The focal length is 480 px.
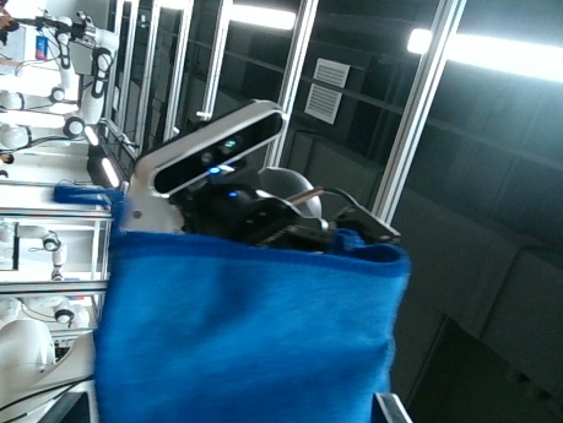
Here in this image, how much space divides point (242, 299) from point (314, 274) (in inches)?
1.33

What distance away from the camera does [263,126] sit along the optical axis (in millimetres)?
359

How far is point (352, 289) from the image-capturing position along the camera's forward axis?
210 mm

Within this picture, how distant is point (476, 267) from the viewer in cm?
259.7

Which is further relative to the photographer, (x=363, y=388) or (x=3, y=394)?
(x=3, y=394)

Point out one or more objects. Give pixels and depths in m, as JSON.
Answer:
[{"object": "towel", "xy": [244, 384], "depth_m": 0.187}]

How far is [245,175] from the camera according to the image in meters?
0.348

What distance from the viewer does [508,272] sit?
243.8 centimetres

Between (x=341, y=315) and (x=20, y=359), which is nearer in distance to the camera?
(x=341, y=315)

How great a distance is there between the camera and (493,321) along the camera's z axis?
2512 mm

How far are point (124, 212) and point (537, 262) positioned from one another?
95.22 inches

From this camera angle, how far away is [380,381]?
204 millimetres

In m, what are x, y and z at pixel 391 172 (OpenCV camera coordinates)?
(0.269, -0.095, 1.183)

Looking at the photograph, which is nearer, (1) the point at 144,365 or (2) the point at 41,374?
(1) the point at 144,365

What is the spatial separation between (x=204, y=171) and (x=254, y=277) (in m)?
0.156

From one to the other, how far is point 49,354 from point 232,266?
86.0cm

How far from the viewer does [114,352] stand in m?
0.171

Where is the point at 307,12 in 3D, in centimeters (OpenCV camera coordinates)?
(8.2, -64.3, 158.7)
